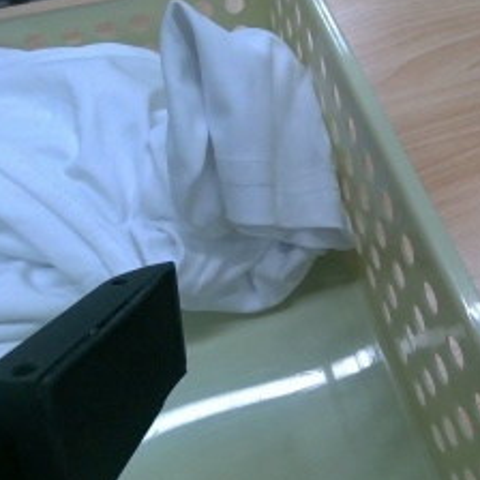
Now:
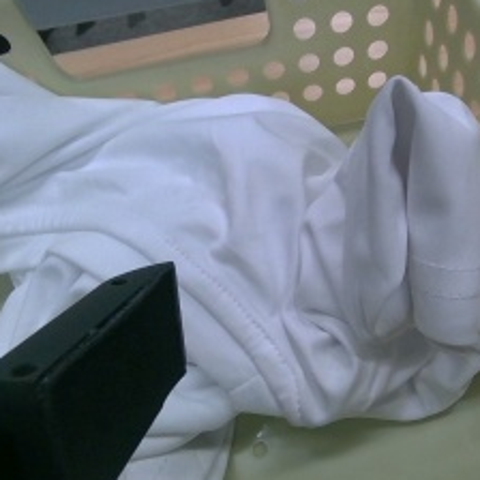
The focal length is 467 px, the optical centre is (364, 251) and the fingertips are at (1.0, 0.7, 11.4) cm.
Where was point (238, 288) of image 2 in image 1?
[89, 199]
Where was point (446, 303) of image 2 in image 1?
[240, 189]
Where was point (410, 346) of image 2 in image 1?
[244, 246]
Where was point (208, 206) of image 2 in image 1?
[62, 133]
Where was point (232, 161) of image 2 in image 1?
[82, 94]
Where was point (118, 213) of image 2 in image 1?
out of view
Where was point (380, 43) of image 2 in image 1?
out of view
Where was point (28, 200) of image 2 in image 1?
out of view
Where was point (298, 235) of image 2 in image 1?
[142, 154]
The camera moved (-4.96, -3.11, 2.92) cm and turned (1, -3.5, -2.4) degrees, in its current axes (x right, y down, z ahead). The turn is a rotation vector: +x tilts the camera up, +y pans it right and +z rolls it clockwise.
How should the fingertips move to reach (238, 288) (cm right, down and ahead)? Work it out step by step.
In image 1: (89, 199)
Lens distortion: small
Corrected for the turn = (89, 199) rotated by (-1, 3.5, 2.4) degrees = (129, 198)
Shift in x = 129 - 238 = -109 px
Pixels from centre = 129 - 364 = -235 px
Depth = (focal length * move right - pixels from centre * move ahead) / shift = (467 * (-4.96) - (-235) * 2.92) / (-109) = (-2316.32 - (-686.2)) / (-109) = -1630.12 / (-109) = 15.0 cm
Right of the camera = (x - centre x) * depth / focal length = (238 - 364) * 15.0 / 467 = -4.0 cm
Down from the camera = (y - centre y) * depth / focal length = (288 - 251) * 15.0 / 467 = 1.2 cm
From the fingertips = (right, down, depth) - fingertips = (-4.0, 1.2, 15.0) - (1.0, 0.7, 11.4) = (-5.0, 0.5, 3.6) cm
Between the fingers? no
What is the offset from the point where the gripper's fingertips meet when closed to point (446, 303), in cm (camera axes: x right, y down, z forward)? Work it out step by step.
In image 1: (240, 189)
Lens distortion: small
Corrected for the turn = (240, 189) rotated by (-1, 3.5, 2.4) degrees = (273, 194)
Shift in x = 273 - 446 = -173 px
Pixels from centre = 273 - 364 = -91 px
Depth = (focal length * move right - pixels from centre * move ahead) / shift = (467 * (-4.96) - (-91) * 2.92) / (-173) = (-2316.32 - (-265.72)) / (-173) = -2050.6 / (-173) = 11.9 cm
Right of the camera = (x - centre x) * depth / focal length = (446 - 364) * 11.9 / 467 = 2.1 cm
Down from the camera = (y - centre y) * depth / focal length = (303 - 251) * 11.9 / 467 = 1.3 cm
From the fingertips = (right, down, depth) - fingertips = (2.1, 1.3, 11.9) - (1.0, 0.7, 11.4) = (1.1, 0.6, 0.5) cm
Between the fingers? yes
